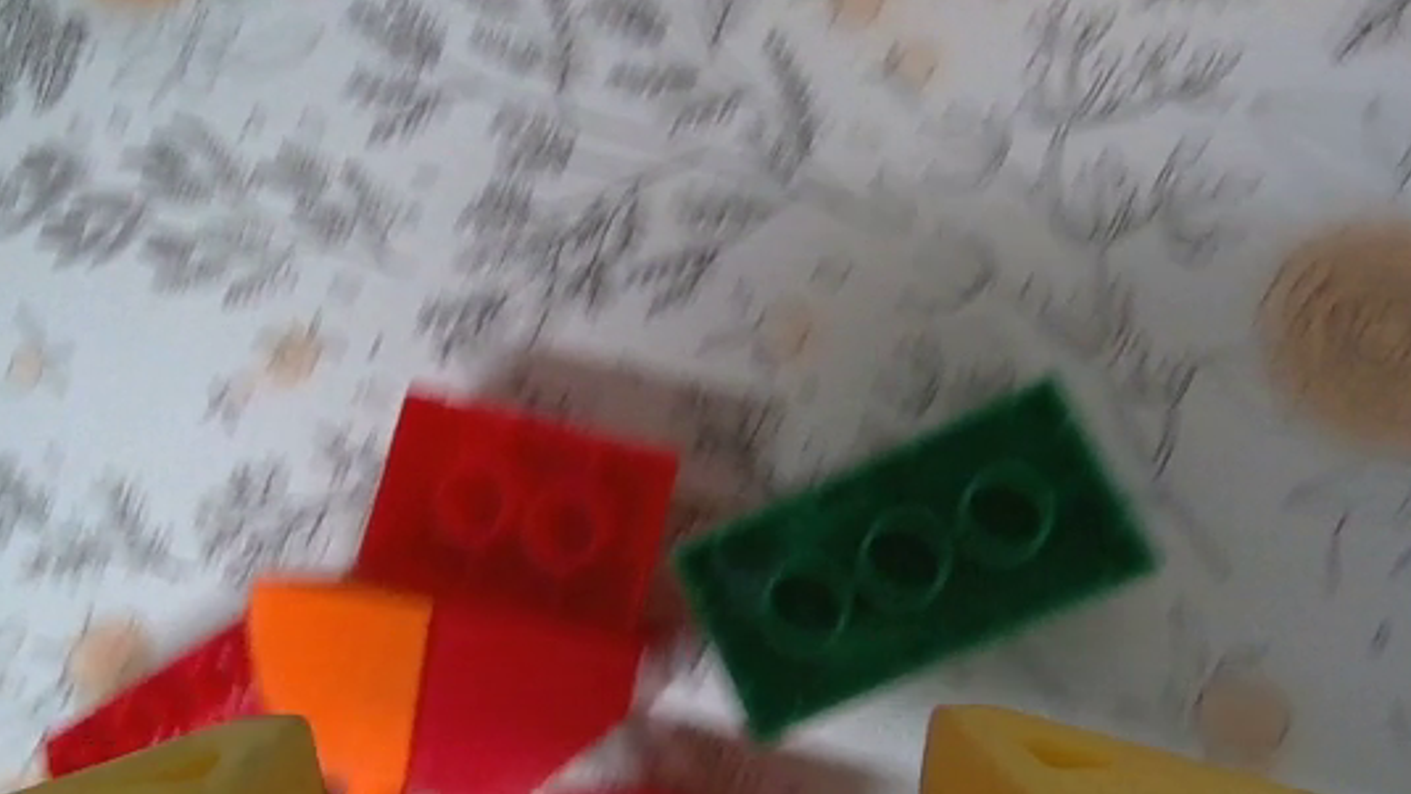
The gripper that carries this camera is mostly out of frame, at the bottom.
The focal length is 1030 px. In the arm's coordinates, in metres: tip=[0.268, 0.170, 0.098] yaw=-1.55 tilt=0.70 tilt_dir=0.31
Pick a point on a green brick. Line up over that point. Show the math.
Green brick: pixel (913, 552)
Going straight down, the gripper lands at: (717, 699)
Error right in the image ≈ 0.029 m
Error up in the image ≈ 0.021 m
Image right, in the arm's axes = (cos(yaw), sin(yaw)) = (cos(-1.55), sin(-1.55)) = (0.021, -1.000)
Image up, in the arm's axes = (-sin(yaw), cos(yaw)) = (1.000, 0.021)
Move = error right · image right + error up · image up = 0.029 · (0.021, -1.000) + 0.021 · (1.000, 0.021) = (0.022, -0.029) m
Target = tip + move = (0.268, 0.170) + (0.022, -0.029) = (0.290, 0.141) m
Length of the move = √(0.022² + (-0.029)²) = 0.036 m
Lined up before the move (within 0.02 m)? 0.036 ≥ 0.02, so no
